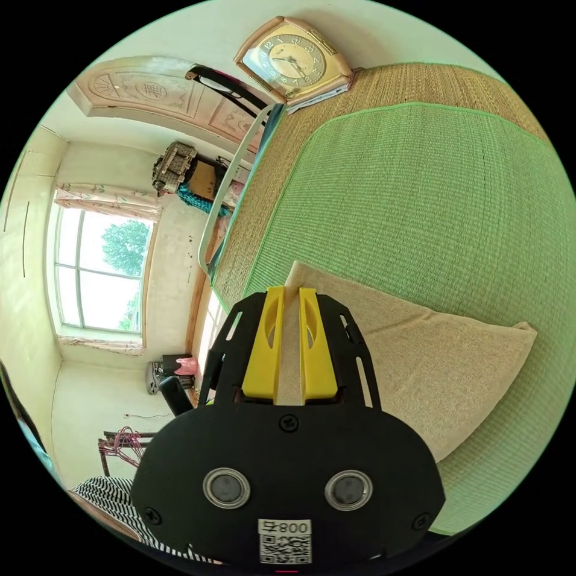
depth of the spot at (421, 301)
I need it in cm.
Around 16.0 centimetres.
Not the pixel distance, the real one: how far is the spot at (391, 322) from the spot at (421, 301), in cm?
Just about 4.5 centimetres.
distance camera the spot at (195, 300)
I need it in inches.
I'd say 98.9 inches.
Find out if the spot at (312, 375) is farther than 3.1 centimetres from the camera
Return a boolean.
True
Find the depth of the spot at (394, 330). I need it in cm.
The camera is 17.0 centimetres from the spot at (394, 330).
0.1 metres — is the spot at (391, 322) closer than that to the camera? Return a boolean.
False
